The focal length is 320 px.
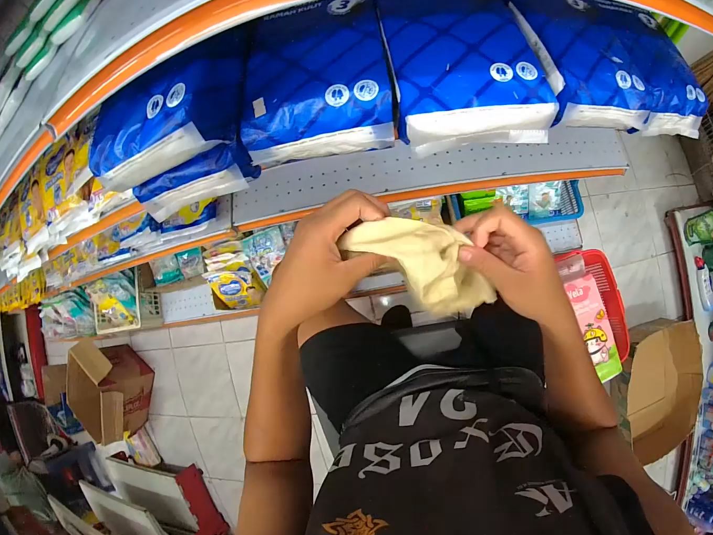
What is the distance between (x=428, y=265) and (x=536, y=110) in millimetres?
191

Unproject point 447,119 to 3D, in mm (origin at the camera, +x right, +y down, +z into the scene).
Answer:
(80, -137, 266)

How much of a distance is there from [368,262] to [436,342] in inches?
15.33

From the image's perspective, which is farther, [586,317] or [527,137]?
[586,317]

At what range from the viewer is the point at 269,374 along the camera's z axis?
11.87 inches

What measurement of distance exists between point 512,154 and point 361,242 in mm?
475

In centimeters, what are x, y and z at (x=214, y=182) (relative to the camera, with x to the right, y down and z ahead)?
(-16.5, -9.2, 33.2)

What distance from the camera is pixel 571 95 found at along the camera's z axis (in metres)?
0.238

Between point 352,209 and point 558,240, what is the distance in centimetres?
82.4

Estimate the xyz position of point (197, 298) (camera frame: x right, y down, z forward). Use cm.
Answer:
(-54.3, 10.6, 99.6)

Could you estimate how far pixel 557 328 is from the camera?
0.262 metres

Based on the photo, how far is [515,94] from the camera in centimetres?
25.5

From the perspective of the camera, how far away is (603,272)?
783 mm

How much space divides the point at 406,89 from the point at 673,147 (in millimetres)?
1691

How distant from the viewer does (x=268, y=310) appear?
0.908ft

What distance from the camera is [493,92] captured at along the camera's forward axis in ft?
0.845

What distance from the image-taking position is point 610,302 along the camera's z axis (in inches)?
31.22

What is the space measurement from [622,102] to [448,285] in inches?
12.11

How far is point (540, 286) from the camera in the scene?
0.251 m
